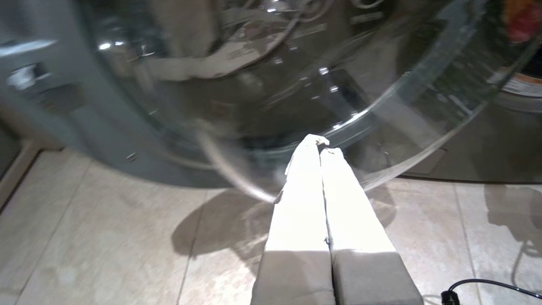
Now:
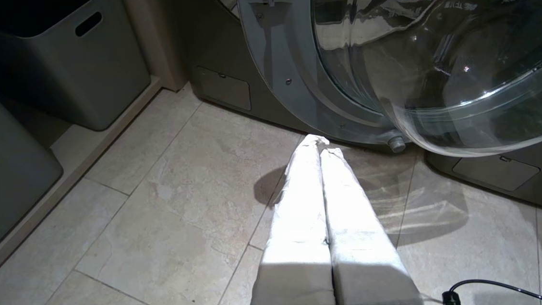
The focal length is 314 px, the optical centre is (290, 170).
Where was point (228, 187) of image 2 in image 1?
[142, 247]
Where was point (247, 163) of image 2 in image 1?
[159, 214]
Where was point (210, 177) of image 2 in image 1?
[119, 242]
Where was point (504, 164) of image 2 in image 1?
hidden
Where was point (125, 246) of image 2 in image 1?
out of view
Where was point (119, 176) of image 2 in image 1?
[3, 272]
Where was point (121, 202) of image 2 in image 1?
out of view
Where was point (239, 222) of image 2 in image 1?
[162, 284]
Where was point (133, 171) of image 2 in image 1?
[21, 260]
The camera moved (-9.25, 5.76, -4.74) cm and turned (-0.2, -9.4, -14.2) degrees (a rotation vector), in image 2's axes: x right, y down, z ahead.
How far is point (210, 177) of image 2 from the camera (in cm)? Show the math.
Same point in image 1: (119, 242)
Lens distortion: small
Corrected for the turn = (119, 242) rotated by (0.2, 9.4, 14.2) degrees = (169, 201)
Parallax in x = 169 - 210 = -41 px
Pixels from centre = 169 - 290 = -121 px
Depth = (focal length * move right - pixels from centre * move ahead) / parallax = (314 * (-9.25) - (-121) * (-4.74)) / (-41) = (-2904.5 - 573.54) / (-41) = -3478.04 / (-41) = 84.8 cm
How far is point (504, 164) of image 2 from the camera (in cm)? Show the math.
Same point in image 1: hidden, so can't triangulate
Depth by eye ~ 74.5 cm
